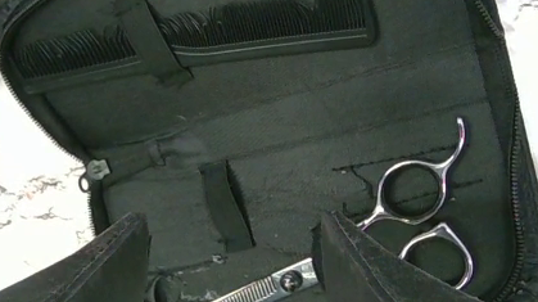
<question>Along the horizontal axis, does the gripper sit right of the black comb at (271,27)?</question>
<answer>no</answer>
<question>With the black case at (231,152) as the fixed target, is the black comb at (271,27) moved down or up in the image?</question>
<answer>down</answer>
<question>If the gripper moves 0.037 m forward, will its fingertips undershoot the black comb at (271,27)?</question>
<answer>yes</answer>
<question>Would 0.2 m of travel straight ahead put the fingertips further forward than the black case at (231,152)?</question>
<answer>yes</answer>
